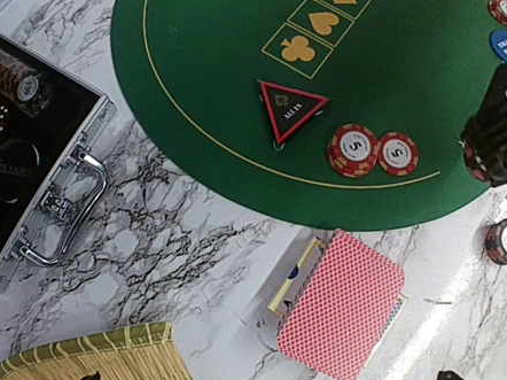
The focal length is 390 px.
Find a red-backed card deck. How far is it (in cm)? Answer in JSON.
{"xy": [330, 331], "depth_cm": 26.1}
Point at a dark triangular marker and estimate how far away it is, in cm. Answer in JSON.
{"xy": [289, 106], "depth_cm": 32.4}
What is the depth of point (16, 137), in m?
0.31
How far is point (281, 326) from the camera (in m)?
0.26
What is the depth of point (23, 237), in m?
0.28
